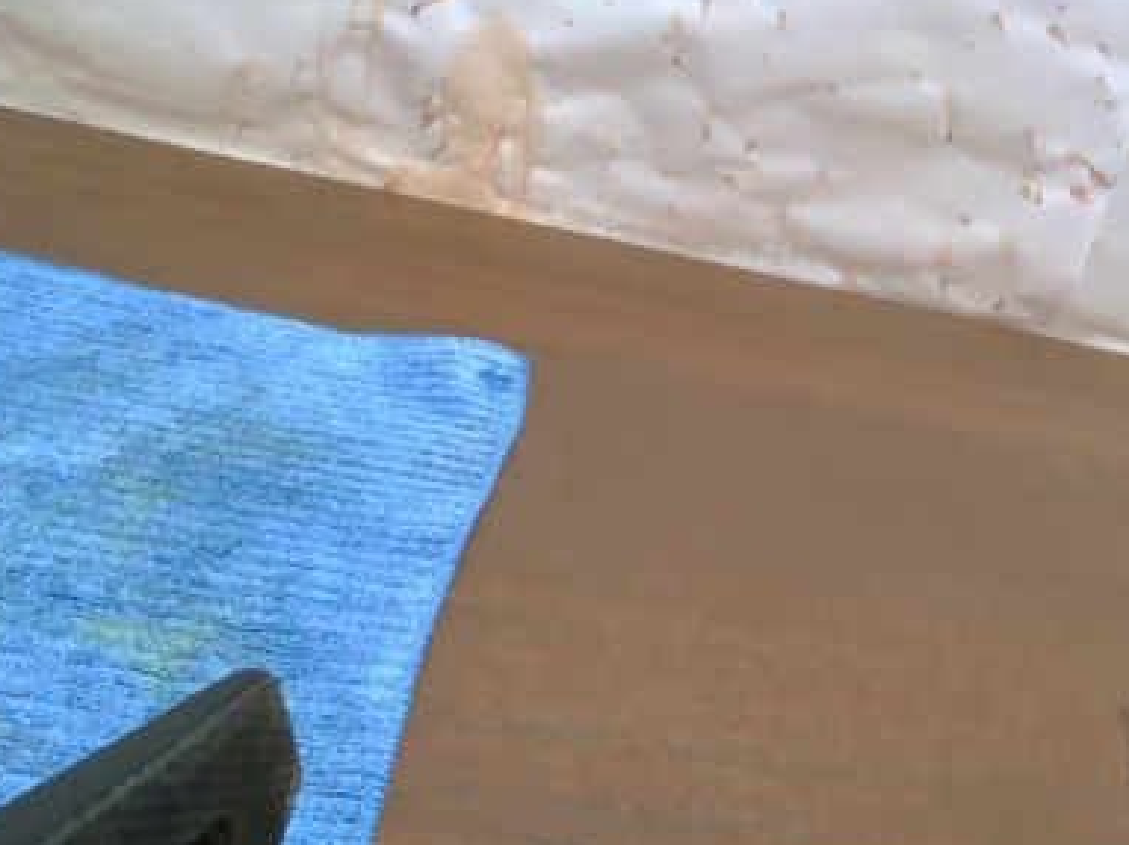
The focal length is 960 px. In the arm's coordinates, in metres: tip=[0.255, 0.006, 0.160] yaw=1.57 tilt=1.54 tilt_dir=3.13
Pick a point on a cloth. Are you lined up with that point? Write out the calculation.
Cloth: pixel (66, 521)
Going straight down, the gripper lands: below the picture
Offset right in the picture ≈ -0.183 m
Offset up in the picture ≈ 0.167 m
Picture right, in the arm's axes = (cos(yaw), sin(yaw)) = (cos(1.57), sin(1.57)) = (0.001, 1.000)
Picture up, in the arm's axes = (-sin(yaw), cos(yaw)) = (-1.000, 0.001)
Move = offset right × picture right + offset up × picture up = -0.183 × (0.001, 1.000) + 0.167 × (-1.000, 0.001) = (-0.167, -0.183) m
New position = tip + move = (0.255, 0.006) + (-0.167, -0.183) = (0.088, -0.177) m
Length of the move = √((-0.167)² + (-0.183)²) = 0.248 m
Lined up (within 0.02 m)? 0.248 ≥ 0.02, so no
